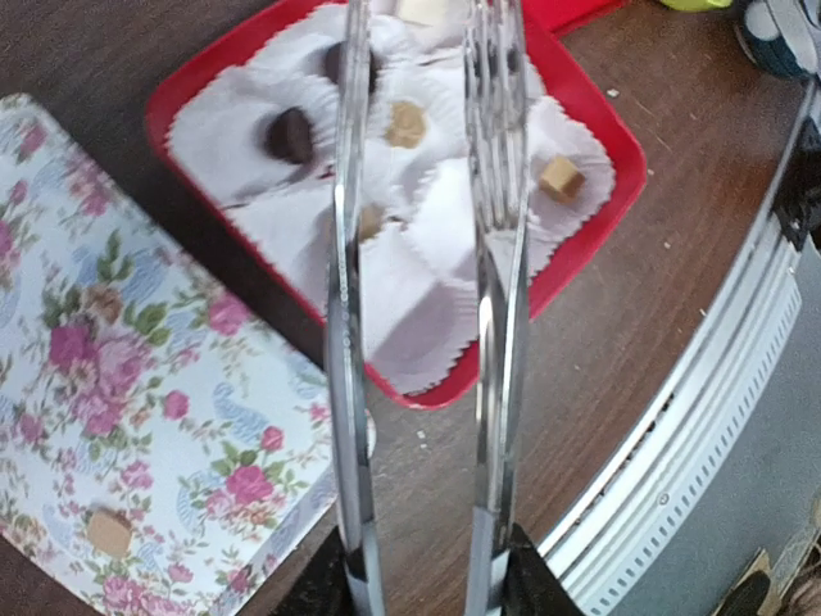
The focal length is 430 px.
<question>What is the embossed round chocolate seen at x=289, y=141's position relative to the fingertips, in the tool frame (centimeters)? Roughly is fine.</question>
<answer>6 cm left / 9 cm up / 14 cm forward</answer>
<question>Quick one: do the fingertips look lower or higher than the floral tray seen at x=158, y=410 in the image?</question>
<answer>lower</answer>
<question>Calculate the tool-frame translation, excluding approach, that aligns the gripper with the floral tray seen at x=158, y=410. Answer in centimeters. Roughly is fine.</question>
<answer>14 cm left / 3 cm down</answer>
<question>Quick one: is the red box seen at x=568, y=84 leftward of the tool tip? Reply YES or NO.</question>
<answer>NO</answer>
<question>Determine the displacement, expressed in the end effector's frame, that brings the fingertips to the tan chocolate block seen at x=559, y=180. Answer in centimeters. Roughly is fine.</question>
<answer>8 cm right / 7 cm up / 18 cm forward</answer>
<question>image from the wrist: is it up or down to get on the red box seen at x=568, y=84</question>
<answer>up</answer>
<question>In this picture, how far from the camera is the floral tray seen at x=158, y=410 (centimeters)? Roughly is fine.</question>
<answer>19 cm</answer>
